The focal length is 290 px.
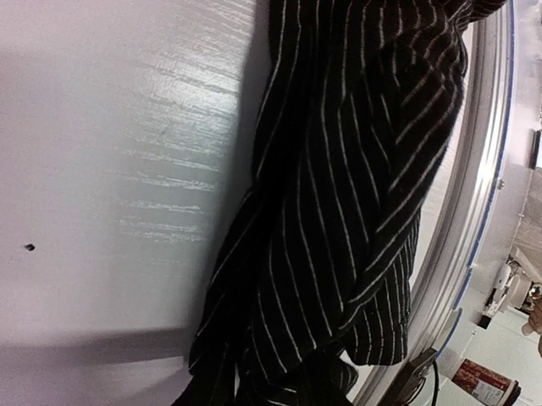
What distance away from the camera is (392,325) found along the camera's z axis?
96 millimetres

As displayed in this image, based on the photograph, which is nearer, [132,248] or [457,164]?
[132,248]

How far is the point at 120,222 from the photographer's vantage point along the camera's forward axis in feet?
0.216

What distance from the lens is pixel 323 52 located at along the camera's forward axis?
0.073 metres

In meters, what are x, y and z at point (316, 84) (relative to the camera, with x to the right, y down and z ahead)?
(0.014, -0.031, 0.073)

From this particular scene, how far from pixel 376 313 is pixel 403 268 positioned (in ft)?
0.063

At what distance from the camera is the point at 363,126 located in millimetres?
64

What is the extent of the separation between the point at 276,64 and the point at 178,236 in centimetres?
5.4

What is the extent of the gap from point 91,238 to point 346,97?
7.2 centimetres

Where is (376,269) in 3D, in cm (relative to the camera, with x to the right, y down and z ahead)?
(2.8, 1.7, 6.5)

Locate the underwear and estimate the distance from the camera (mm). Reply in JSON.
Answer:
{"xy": [339, 194], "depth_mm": 66}

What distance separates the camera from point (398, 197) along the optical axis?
2.45 inches

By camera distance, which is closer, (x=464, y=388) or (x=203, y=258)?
(x=203, y=258)

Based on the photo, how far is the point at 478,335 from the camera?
535 millimetres

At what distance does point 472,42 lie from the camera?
0.153m

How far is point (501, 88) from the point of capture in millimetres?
178

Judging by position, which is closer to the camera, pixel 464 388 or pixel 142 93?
pixel 142 93

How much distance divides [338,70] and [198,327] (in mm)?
88
